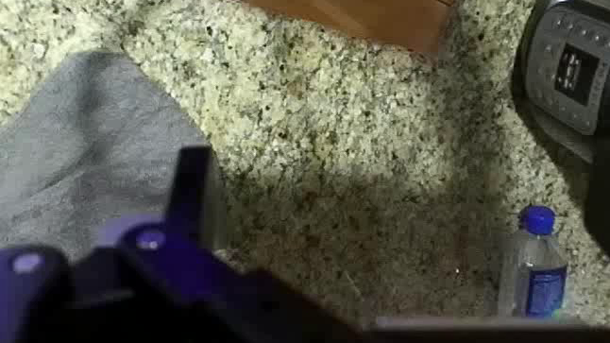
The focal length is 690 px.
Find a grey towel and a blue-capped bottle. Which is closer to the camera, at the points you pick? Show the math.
Grey towel: at (72, 169), depth ~ 62.3 cm
Blue-capped bottle: at (530, 282), depth ~ 78.9 cm
Compare the depths: 62.3 < 78.9
Closer: grey towel
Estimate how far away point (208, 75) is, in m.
0.66
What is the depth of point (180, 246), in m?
0.11
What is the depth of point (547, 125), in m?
0.69
